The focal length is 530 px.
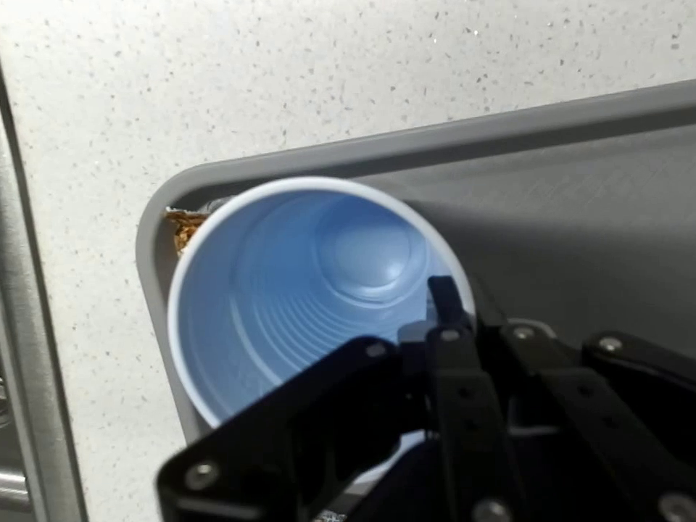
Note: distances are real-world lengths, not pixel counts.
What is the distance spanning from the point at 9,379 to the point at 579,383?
36.3 cm

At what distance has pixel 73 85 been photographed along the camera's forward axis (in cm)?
29.3

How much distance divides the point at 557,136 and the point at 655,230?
6.6cm

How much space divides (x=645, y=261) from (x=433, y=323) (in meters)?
0.165

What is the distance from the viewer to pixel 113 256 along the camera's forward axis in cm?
31.6

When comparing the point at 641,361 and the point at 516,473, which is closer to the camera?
the point at 516,473

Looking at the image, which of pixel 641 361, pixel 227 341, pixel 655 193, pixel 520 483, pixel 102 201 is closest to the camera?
pixel 520 483

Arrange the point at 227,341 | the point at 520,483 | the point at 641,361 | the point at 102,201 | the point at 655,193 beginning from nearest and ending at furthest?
the point at 520,483 → the point at 641,361 → the point at 227,341 → the point at 655,193 → the point at 102,201

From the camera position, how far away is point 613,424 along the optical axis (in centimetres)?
9.0

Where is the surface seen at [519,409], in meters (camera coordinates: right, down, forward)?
(0.038, 0.033, 0.118)

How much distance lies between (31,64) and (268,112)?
0.137m

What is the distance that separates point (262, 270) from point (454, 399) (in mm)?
129

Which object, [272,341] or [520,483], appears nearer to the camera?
[520,483]

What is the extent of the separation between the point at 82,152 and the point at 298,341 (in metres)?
0.180

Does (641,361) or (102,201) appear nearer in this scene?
(641,361)

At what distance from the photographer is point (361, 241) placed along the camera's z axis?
0.250 m

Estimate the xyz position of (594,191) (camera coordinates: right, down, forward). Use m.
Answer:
(0.117, -0.033, 0.252)

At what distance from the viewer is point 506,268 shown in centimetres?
27.0

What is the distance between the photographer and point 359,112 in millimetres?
265

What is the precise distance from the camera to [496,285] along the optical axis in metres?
0.273

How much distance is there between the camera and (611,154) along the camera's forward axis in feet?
0.806

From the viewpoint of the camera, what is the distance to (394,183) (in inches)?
10.61

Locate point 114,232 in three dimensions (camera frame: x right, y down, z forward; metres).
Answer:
(-0.135, -0.017, 0.311)
